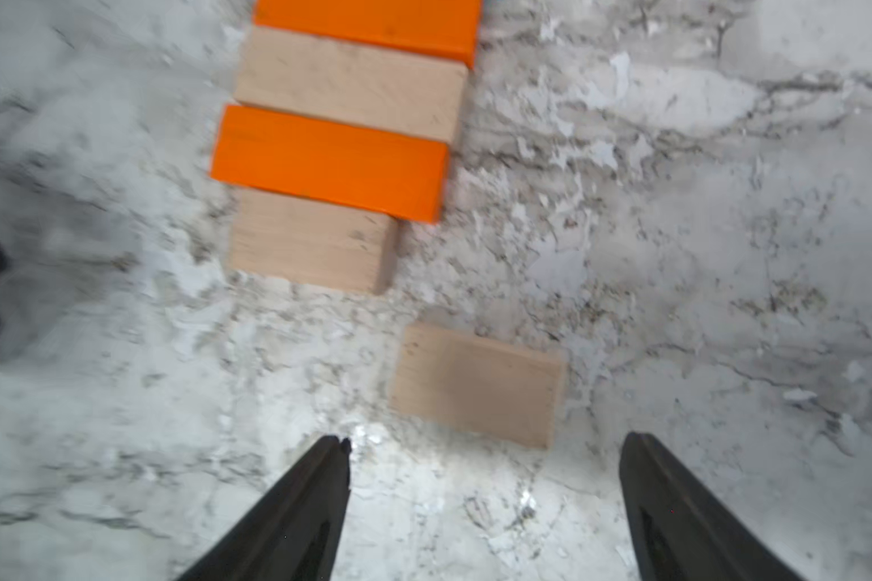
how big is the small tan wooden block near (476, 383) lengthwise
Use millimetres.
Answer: 59 millimetres.
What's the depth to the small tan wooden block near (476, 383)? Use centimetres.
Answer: Estimated at 13.4 centimetres.
